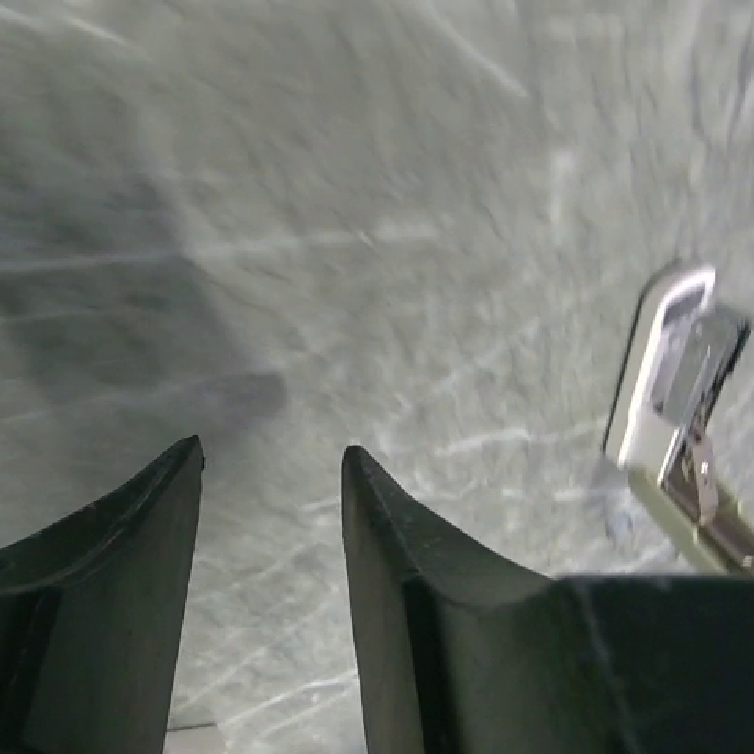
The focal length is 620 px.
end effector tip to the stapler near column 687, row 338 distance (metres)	0.184
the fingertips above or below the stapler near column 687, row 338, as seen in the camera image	below
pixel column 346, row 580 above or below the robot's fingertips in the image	below
